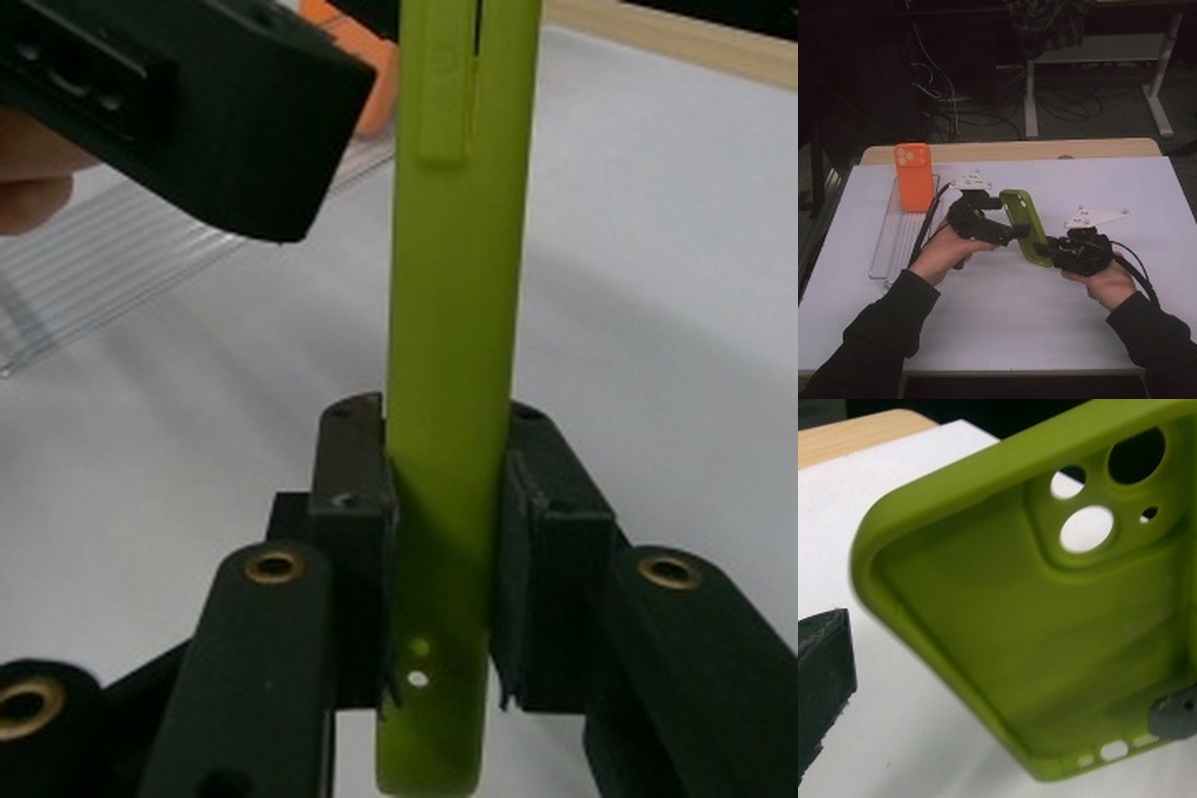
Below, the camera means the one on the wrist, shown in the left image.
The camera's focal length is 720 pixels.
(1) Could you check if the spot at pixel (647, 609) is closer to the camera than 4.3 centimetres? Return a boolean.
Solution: false
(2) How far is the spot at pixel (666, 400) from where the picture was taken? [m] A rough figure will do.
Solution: 0.23 metres
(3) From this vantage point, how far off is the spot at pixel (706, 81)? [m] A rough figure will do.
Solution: 0.37 metres
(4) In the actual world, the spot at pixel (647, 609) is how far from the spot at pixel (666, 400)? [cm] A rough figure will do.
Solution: 18 centimetres
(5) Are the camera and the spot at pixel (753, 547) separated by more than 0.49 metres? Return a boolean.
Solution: false
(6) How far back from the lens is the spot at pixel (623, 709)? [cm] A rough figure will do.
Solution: 7 centimetres
